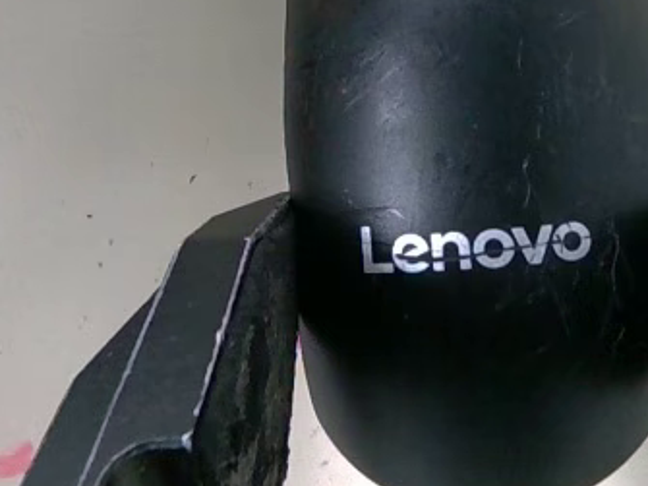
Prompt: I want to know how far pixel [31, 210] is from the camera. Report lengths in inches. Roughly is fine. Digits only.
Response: 6

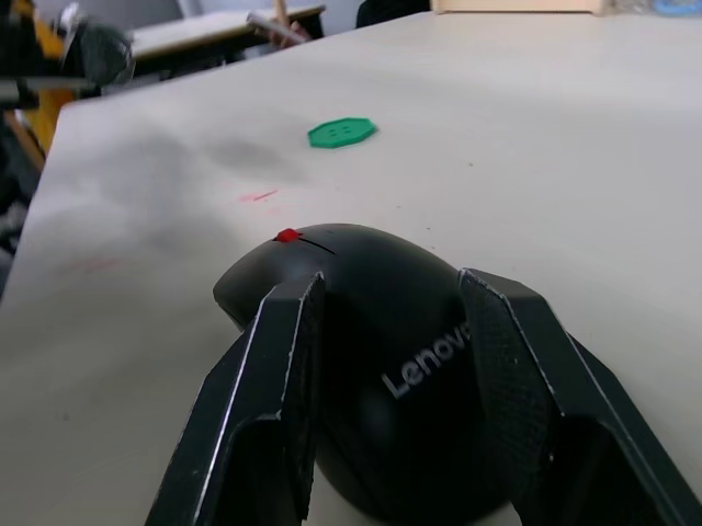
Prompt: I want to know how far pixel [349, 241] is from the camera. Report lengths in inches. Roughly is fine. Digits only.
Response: 5

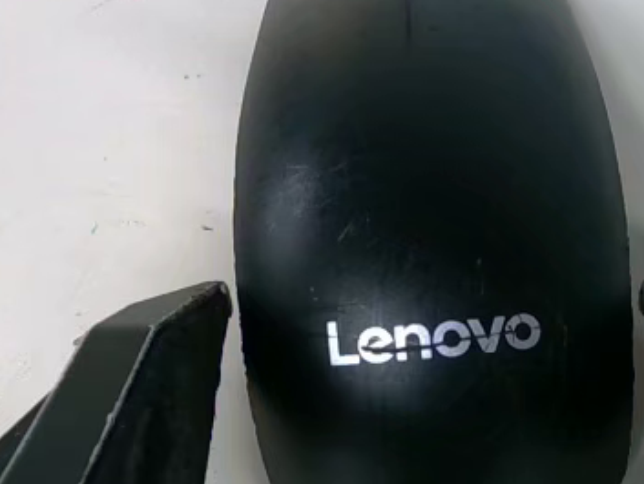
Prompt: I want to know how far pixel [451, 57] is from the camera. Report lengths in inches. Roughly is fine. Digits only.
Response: 4

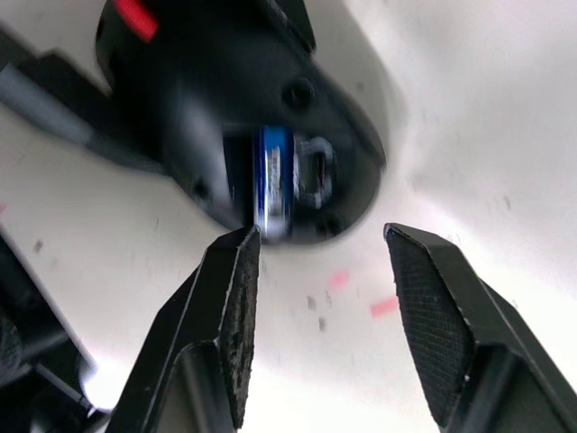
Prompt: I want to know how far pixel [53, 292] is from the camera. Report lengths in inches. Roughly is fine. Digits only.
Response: 6

